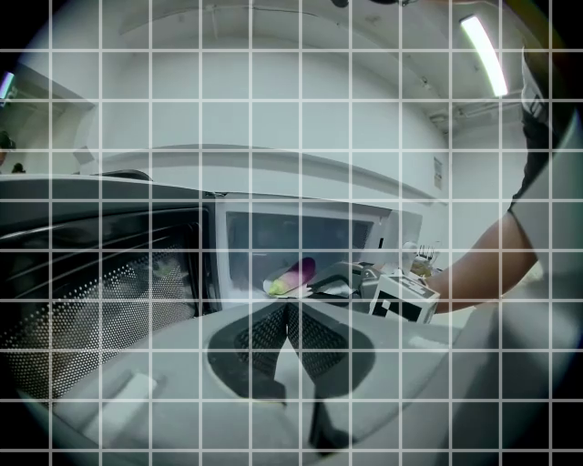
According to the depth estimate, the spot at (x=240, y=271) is 36.8 cm from the camera.
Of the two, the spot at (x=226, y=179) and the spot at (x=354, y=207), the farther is the spot at (x=226, y=179).
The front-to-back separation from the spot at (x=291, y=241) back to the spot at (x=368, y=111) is 66.7 cm.
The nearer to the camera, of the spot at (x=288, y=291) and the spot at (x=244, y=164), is the spot at (x=288, y=291).
